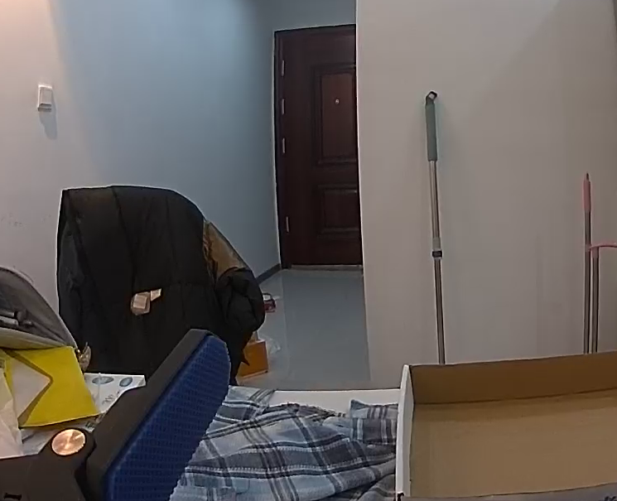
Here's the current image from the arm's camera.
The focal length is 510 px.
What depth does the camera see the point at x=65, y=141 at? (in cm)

roughly 197.0 centimetres

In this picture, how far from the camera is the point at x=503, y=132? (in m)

roughly 1.592 metres

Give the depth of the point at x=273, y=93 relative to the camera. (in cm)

roughly 451.1 centimetres

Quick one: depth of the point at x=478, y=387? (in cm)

roughly 41.6 centimetres

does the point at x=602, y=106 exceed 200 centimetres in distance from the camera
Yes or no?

no

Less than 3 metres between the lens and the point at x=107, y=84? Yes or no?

yes

